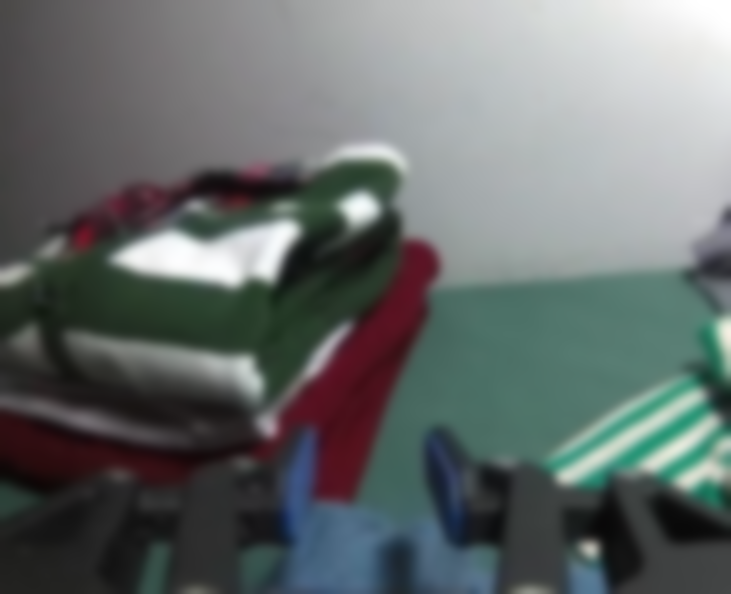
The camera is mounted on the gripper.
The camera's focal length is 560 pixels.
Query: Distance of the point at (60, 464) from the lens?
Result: The point at (60, 464) appears at a camera distance of 272 mm.
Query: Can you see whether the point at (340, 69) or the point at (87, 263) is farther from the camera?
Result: Between the point at (340, 69) and the point at (87, 263), the object deeper in the scene is the point at (340, 69).
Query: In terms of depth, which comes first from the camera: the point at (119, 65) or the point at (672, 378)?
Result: Out of the point at (119, 65) and the point at (672, 378), closest to the camera is the point at (672, 378).
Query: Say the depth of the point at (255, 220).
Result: The distance between the camera and the point at (255, 220) comes out to 238 mm.
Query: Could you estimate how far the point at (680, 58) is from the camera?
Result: Judging by eye, the point at (680, 58) is 280 mm from the camera.
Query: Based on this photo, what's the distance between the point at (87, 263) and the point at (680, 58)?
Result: Measured point to point, the point at (87, 263) and the point at (680, 58) are 342 mm apart.
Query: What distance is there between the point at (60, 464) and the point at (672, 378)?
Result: Measured in 3D, the distance from the point at (60, 464) to the point at (672, 378) is 329 mm.
